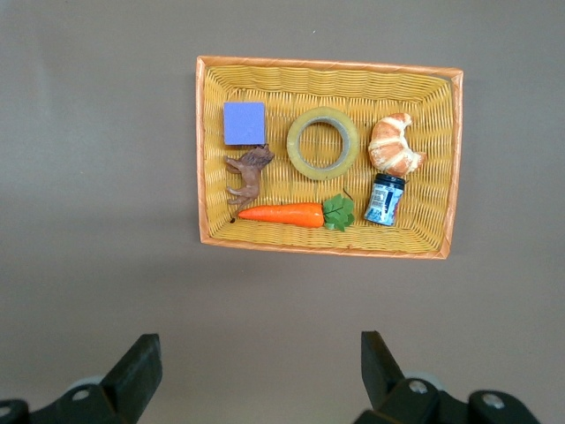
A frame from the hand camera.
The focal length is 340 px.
(1) If a scanner moves across this frame right to left, which of the croissant or the cube located at x=244, y=117 gets scanned earlier?
Solution: the croissant
(2) If the croissant were shoved sideways into the cube located at x=244, y=117, which side of the croissant would take the hit, right or left, as the camera sees it?
Solution: left
(3) Would you disagree or agree that, from the camera's view, the tape is not on the gripper's left?
Solution: agree
(4) Which side of the tape is its far side from the gripper, left or right, as the camera sees it?
Solution: right
